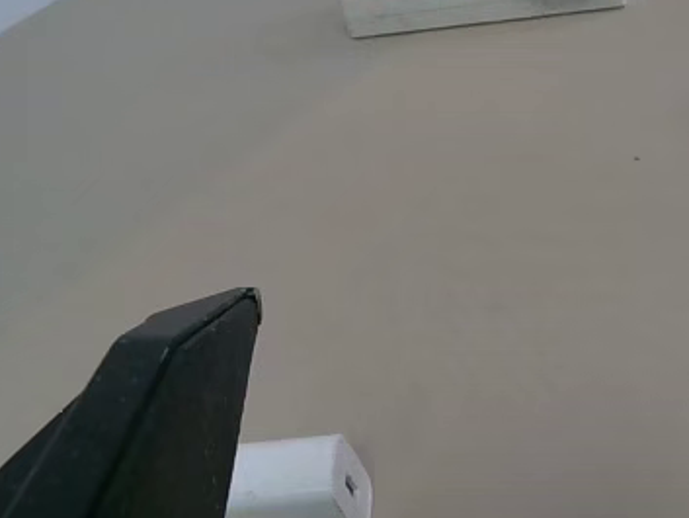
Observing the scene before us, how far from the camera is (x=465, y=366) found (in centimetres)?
26.8

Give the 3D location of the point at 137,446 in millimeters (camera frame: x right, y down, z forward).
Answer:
(-17, 16, 67)

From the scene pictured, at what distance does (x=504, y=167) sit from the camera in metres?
0.333

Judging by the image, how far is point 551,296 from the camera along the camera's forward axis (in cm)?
27.7

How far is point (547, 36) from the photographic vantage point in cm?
39.3

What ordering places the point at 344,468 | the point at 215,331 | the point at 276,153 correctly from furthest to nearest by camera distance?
the point at 276,153
the point at 344,468
the point at 215,331

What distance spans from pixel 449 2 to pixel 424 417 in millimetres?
249

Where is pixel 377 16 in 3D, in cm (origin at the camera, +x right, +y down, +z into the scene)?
(1.9, -13.6, 43.2)

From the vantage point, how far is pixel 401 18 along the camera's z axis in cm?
42.9

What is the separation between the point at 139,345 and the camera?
0.078 metres

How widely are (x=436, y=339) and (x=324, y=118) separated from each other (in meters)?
0.167

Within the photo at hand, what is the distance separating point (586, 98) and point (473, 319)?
0.442 ft

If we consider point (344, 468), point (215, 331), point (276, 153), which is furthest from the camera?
point (276, 153)

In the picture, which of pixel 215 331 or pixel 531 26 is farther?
pixel 531 26

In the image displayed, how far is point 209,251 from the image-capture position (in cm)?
35.6

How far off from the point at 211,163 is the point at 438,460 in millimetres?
220

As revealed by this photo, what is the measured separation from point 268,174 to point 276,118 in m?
0.048

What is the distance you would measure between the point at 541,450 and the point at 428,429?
39 millimetres

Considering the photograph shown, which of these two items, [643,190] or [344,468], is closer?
[344,468]

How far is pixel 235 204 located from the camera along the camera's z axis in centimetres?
37.6

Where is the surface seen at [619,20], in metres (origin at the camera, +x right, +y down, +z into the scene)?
(0.141, -0.123, 0.383)

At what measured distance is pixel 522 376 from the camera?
10.11 inches

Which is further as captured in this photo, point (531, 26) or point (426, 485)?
point (531, 26)
